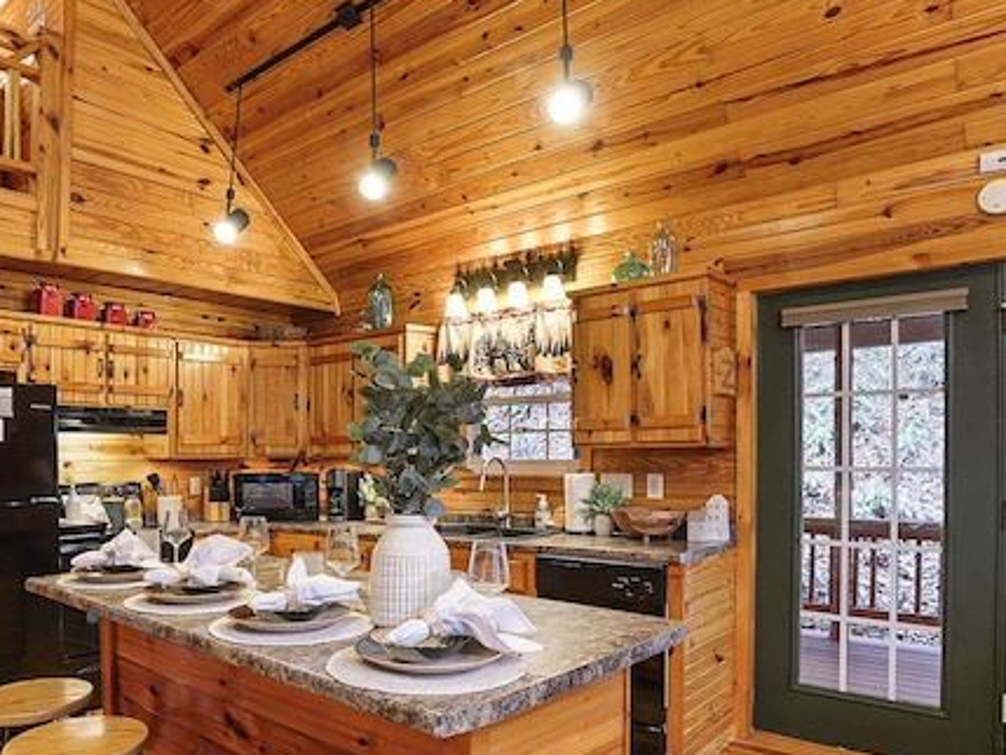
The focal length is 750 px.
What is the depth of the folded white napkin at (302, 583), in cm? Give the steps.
Opposite edges: (248, 603), (358, 592)
Actual size ≈ 25.6 cm
Apparent size = √((358 − 248)² + (603 − 592)²) = 111 px
Depth = focal length × actual size / apparent size = 750 × 25.6 / 111 = 173.0 cm
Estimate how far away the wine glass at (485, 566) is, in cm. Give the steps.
Opposite edges: (491, 538), (491, 594)
Actual size ≈ 12.2 cm
Apparent size = 594 − 538 = 56 px
Depth = focal length × actual size / apparent size = 750 × 12.2 / 56 = 163.4 cm
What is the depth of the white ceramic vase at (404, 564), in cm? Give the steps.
Opposite edges: (393, 514), (393, 627)
Actual size ≈ 24.6 cm
Apparent size = 627 − 514 = 113 px
Depth = focal length × actual size / apparent size = 750 × 24.6 / 113 = 163.3 cm
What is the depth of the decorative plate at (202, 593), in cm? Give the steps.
Opposite edges: (143, 592), (248, 588)
Actual size ≈ 28.1 cm
Apparent size = √((248 − 143)² + (592 − 588)²) = 105 px
Depth = focal length × actual size / apparent size = 750 × 28.1 / 105 = 200.7 cm
